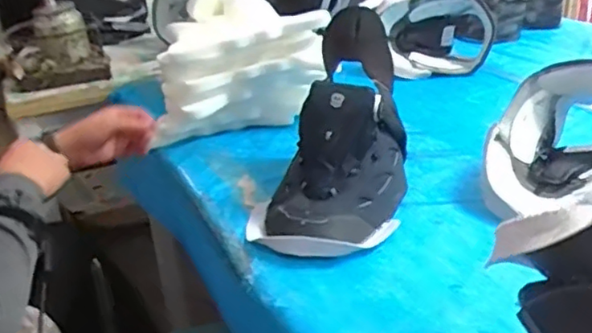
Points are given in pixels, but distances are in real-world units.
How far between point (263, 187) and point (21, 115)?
78.3 cm

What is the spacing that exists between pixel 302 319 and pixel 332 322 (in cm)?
3.5

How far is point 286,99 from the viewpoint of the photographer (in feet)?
3.679

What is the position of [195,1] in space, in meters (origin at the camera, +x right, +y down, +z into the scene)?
(-0.193, -0.318, 1.197)

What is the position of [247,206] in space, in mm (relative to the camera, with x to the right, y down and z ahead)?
(-68, 55, 871)

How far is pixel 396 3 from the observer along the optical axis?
1272 millimetres

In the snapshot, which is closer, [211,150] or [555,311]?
[555,311]

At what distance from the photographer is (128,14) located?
1817 millimetres

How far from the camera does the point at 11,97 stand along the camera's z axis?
145.2cm

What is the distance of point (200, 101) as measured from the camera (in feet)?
3.515

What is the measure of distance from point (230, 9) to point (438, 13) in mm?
434

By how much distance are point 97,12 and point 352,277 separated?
127.2 cm

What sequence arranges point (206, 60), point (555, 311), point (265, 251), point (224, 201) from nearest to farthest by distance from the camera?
point (555, 311) < point (265, 251) < point (224, 201) < point (206, 60)

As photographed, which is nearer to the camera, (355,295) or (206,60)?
(355,295)

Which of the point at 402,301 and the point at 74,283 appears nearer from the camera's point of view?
the point at 402,301

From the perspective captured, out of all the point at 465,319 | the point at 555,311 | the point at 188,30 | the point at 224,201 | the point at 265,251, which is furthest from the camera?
the point at 188,30

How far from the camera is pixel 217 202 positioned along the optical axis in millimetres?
886

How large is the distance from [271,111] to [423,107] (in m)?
0.286

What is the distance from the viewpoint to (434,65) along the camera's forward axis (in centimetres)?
129.6

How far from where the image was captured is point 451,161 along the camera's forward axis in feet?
3.066

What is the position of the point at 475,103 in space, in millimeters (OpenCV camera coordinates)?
(346, -122, 1173)

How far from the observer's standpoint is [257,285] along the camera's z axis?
2.352ft

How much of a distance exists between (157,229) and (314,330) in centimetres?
113.0
